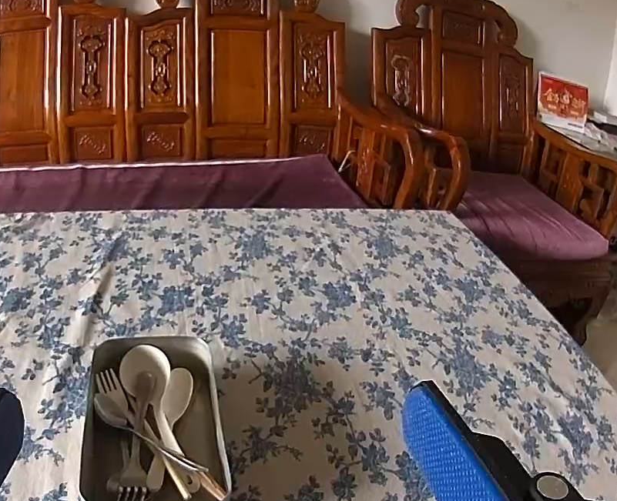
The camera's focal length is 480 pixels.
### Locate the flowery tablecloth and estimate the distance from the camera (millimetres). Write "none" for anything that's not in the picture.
(x=293, y=318), 624 millimeters

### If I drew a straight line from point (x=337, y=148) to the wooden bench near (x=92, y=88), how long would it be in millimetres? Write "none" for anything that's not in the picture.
807

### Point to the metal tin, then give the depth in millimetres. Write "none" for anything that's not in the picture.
(x=154, y=442), 391 millimeters

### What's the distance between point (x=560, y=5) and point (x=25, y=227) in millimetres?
2080

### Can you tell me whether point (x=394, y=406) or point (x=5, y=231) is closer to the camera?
point (x=394, y=406)

